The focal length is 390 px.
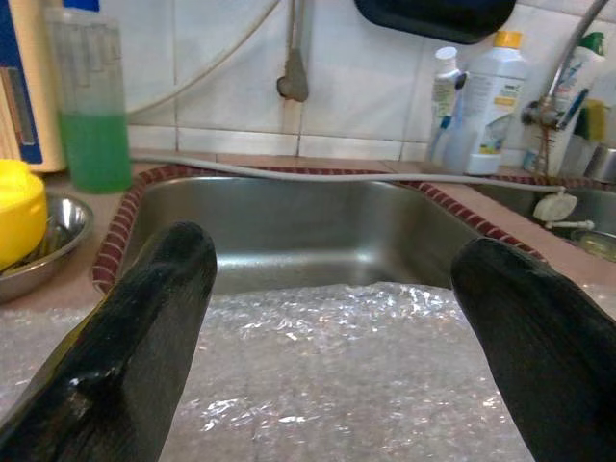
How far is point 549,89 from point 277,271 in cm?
57.9

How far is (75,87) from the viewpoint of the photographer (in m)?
0.36

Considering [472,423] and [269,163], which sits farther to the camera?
[269,163]

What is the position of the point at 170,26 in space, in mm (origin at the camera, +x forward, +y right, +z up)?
(514, -186, 271)

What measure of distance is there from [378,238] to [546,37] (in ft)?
1.51

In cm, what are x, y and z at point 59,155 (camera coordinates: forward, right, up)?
(38.9, -25.4, 7.5)

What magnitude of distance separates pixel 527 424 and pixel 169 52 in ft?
1.91

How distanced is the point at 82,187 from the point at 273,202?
0.810 feet

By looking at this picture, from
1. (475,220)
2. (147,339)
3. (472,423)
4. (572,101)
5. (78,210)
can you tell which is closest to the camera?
(147,339)

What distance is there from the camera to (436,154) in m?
0.59

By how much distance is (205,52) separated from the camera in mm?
538

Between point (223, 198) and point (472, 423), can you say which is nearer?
point (472, 423)

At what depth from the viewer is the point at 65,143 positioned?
384 mm

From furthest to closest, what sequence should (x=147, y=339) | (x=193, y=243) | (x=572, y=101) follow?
(x=572, y=101)
(x=193, y=243)
(x=147, y=339)

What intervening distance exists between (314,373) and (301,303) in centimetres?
5.2

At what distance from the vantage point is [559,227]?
2.364 ft

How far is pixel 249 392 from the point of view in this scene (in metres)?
0.18

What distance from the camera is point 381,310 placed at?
0.24 m

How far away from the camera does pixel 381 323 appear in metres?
0.23

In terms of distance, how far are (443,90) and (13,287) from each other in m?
0.55

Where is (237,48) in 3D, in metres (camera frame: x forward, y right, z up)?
(0.547, -0.104, 0.257)

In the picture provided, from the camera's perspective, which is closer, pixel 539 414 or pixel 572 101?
pixel 539 414

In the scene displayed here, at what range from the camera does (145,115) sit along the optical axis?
1.804ft
